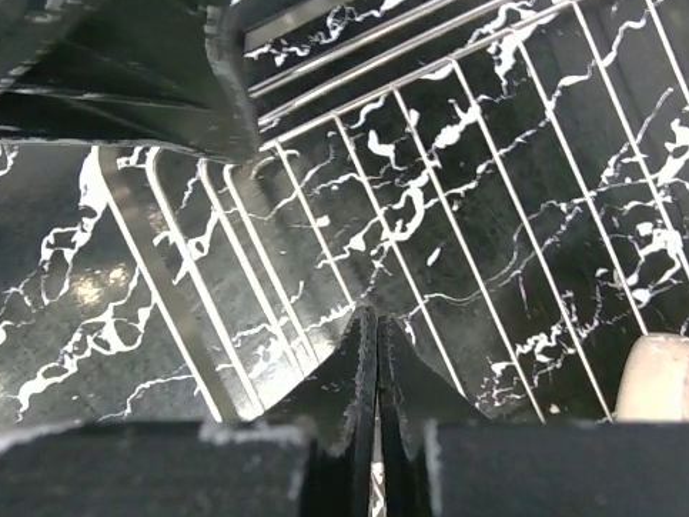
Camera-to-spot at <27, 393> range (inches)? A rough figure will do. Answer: Around 12 inches
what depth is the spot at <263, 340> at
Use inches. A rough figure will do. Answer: Around 12 inches
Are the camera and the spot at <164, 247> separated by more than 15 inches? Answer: No
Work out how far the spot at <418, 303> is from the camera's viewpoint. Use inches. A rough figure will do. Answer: Around 11 inches
